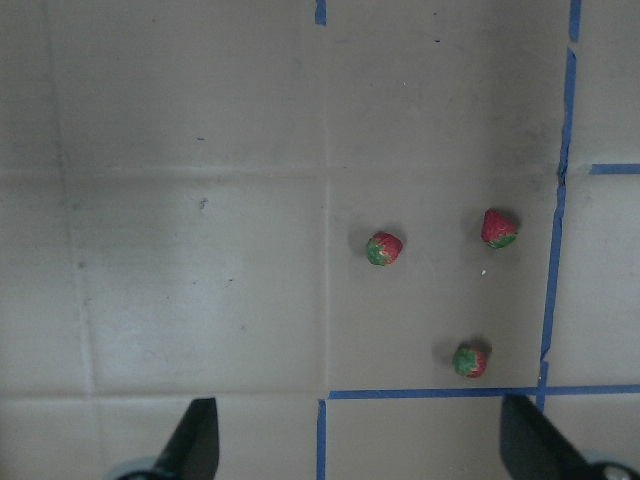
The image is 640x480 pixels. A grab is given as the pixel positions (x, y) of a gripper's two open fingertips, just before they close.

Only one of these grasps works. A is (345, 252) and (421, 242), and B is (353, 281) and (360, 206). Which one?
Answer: A

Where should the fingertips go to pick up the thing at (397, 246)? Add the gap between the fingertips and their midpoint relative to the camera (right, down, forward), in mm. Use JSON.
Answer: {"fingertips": [[359, 264], [406, 230]], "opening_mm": 57, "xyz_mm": [61, 6, 460]}

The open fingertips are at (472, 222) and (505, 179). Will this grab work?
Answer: No

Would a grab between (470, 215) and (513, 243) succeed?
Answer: Yes

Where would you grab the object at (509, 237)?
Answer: [[479, 252], [504, 204]]

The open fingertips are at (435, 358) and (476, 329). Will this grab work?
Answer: No

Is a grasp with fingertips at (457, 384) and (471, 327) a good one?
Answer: Yes

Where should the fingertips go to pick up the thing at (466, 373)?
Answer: [[444, 370], [486, 342]]

